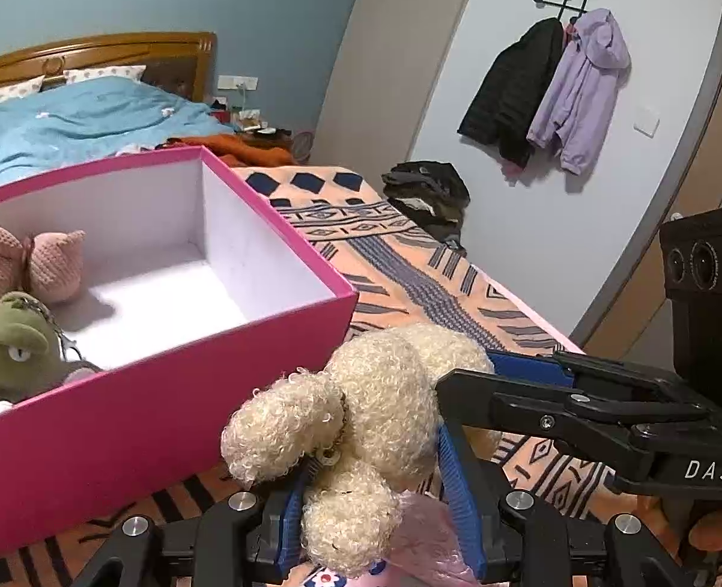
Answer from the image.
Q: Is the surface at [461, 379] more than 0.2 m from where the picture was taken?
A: no
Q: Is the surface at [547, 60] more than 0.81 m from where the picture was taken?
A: yes
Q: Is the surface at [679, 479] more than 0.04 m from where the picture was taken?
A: yes
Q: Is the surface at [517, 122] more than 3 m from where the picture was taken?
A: no
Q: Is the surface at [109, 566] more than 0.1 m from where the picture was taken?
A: no
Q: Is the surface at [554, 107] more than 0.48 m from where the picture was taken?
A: yes
